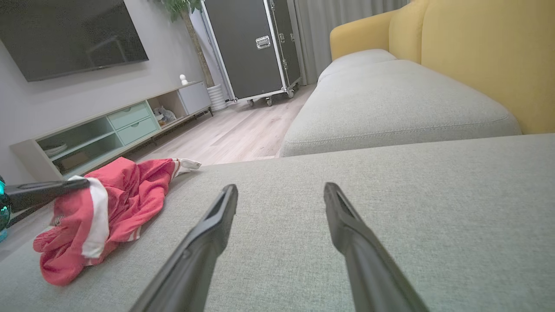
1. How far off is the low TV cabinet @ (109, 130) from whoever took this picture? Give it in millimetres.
Looks like 1780 mm.
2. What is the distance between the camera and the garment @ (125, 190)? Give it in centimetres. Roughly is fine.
Around 34 cm.
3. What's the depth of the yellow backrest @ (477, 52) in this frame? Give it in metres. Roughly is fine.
Roughly 0.62 m.
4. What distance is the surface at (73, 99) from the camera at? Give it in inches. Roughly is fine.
I'd say 70 in.
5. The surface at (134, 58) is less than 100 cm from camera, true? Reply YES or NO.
NO
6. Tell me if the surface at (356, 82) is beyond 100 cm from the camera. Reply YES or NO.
NO
